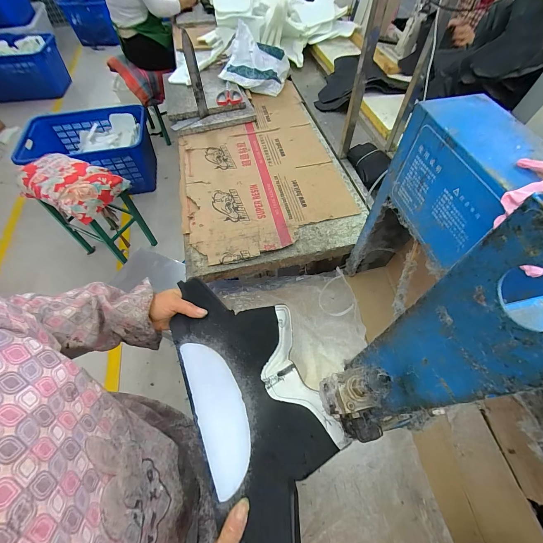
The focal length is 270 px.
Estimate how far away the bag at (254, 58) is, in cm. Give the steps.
Endpoints: (227, 49), (288, 74)
Physical span ≈ 28.6 cm
Apparent span = √((288 - 227)² + (74 - 49)²) = 66 px
Depth = focal length × physical span / apparent span = 270 × 28.6 / 66 = 117.0 cm
